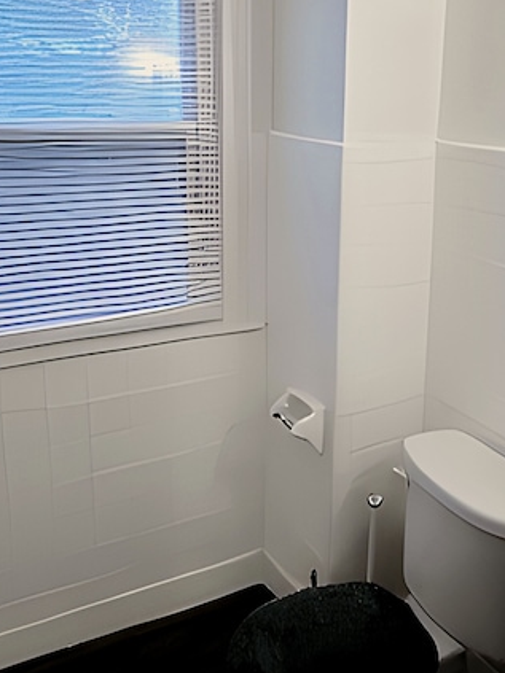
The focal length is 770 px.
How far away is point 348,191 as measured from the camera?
1835 millimetres

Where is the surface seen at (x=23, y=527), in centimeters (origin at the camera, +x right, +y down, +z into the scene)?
(-60, 49, 213)

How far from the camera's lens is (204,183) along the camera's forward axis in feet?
6.85

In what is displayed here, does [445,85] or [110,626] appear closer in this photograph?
[445,85]

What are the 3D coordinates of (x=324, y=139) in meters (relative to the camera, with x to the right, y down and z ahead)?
(0.18, -0.49, 1.86)

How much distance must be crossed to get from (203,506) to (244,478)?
0.49ft

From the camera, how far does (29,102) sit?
1.84 meters

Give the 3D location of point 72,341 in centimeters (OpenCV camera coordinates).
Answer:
(-46, 1, 204)

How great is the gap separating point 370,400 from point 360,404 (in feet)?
0.11

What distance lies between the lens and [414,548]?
1798 mm

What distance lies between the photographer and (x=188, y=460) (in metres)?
2.29

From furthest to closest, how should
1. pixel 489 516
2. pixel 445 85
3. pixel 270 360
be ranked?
pixel 270 360 → pixel 445 85 → pixel 489 516

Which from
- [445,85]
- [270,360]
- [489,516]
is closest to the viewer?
[489,516]

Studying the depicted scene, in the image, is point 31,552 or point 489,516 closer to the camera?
point 489,516

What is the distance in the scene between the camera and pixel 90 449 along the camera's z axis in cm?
215

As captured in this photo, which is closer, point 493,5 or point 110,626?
point 493,5

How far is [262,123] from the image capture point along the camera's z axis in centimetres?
209

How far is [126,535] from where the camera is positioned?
227 centimetres

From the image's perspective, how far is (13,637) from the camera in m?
2.19

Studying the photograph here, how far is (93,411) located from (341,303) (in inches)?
28.9

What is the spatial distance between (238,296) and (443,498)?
33.3 inches

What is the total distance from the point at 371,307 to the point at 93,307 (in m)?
0.73

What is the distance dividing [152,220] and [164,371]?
43 cm
